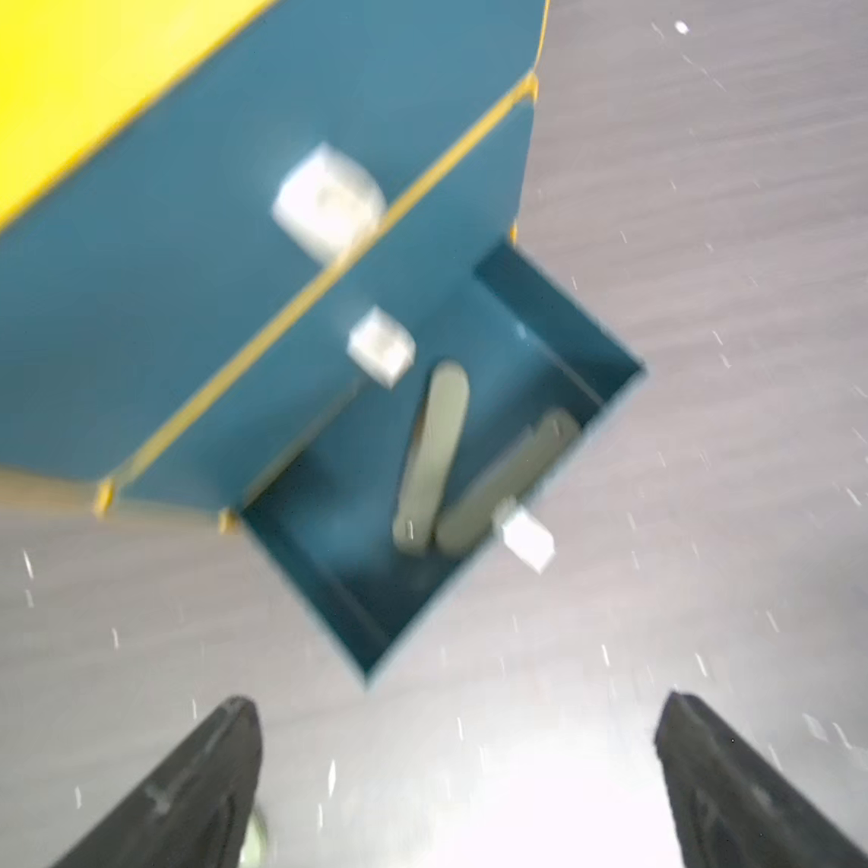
In which lateral direction, left or right, does the bottom drawer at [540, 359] sit relative to the gripper?
right
What's the distance from my viewpoint to the bottom drawer?
30.5 centimeters
